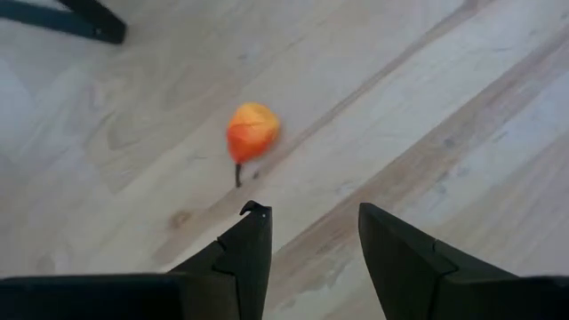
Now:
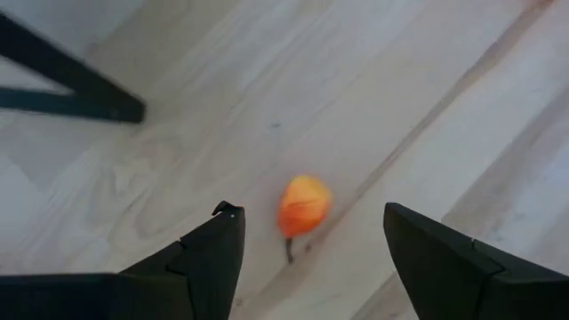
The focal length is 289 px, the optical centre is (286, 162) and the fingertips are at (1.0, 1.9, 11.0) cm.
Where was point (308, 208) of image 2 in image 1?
[251, 130]
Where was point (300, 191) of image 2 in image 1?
[246, 114]
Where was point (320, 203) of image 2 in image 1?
[264, 127]
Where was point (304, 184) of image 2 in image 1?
[251, 108]
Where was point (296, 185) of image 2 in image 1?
[244, 109]
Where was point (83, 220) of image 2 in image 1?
[63, 128]
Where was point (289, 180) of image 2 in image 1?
[240, 105]
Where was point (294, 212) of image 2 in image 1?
[238, 134]
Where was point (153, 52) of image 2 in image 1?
out of view
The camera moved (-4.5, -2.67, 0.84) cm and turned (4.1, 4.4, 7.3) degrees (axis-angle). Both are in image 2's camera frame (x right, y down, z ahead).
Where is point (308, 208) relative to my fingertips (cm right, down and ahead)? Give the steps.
In image 1: (251, 130)
Lens distortion: small
Without the rotation = (251, 130) rotated by (-4.1, -4.4, -7.3) degrees = (226, 157)
Disparity in x = 226 - 308 = -82 px
Pixels from centre = 226 - 286 = -60 px
Depth = (focal length · move right - pixels from centre · move ahead) / disparity = (289 · (-4.5) - (-60) · 0.84) / (-82) = (-1300.5 - (-50.4)) / (-82) = -1250.1 / (-82) = 15.2 cm
Right of the camera = (x - centre x) · depth / focal length = (308 - 286) · 15.2 / 289 = 1.2 cm
Down from the camera = (y - centre y) · depth / focal length = (208 - 162) · 15.2 / 289 = 2.4 cm
Offset = (right, down, depth) - fingertips = (1.2, 2.4, 15.2) - (1.0, 1.9, 11.0) = (0.2, 0.5, 4.2) cm
If I closed now, would that point be between the fingertips? no
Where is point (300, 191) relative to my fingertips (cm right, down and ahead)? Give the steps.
In image 1: (246, 114)
Lens distortion: small
Without the rotation = (246, 114) rotated by (-4.1, -4.4, -7.3) degrees = (219, 141)
Disparity in x = 219 - 300 = -81 px
Pixels from centre = 219 - 286 = -67 px
Depth = (focal length · move right - pixels from centre · move ahead) / disparity = (289 · (-4.5) - (-67) · 0.84) / (-81) = (-1300.5 - (-56.28)) / (-81) = -1244.22 / (-81) = 15.4 cm
Right of the camera = (x - centre x) · depth / focal length = (300 - 286) · 15.4 / 289 = 0.7 cm
Down from the camera = (y - centre y) · depth / focal length = (191 - 162) · 15.4 / 289 = 1.5 cm
Offset = (right, down, depth) - fingertips = (0.7, 1.5, 15.4) - (1.0, 1.9, 11.0) = (-0.3, -0.4, 4.4) cm
If I closed now, would that point be between the fingertips? no
